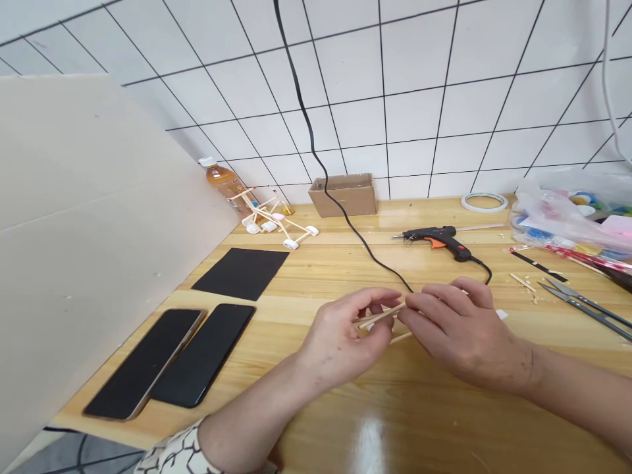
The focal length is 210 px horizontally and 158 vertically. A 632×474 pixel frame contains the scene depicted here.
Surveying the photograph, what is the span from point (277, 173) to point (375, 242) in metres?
0.339

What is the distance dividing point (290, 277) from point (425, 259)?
0.850 feet

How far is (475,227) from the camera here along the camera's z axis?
0.372 metres

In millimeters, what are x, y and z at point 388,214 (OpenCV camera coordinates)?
(178, -72, 479)

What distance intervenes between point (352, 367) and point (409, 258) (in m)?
0.260

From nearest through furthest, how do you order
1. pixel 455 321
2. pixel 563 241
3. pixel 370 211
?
1. pixel 455 321
2. pixel 563 241
3. pixel 370 211

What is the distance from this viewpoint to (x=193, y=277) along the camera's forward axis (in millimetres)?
492

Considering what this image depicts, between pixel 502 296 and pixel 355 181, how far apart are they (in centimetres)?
41.2

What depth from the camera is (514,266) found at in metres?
0.285

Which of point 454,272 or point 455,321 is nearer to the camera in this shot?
point 455,321

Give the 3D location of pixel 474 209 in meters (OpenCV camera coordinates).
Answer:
(0.358, -0.082, 0.412)

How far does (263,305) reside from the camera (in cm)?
37.9

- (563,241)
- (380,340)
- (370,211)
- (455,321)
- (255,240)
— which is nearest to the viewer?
(455,321)

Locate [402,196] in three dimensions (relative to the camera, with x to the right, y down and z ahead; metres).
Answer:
(0.230, -0.141, 0.514)

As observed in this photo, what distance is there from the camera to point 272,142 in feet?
1.555

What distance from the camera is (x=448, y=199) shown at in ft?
1.535

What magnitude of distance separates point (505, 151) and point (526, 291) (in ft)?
1.165

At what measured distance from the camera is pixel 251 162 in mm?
543

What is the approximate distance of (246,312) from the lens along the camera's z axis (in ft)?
1.196

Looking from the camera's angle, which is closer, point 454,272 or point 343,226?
point 454,272

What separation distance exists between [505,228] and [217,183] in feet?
2.038

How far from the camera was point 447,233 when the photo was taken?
0.355 meters

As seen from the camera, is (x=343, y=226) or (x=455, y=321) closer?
(x=455, y=321)
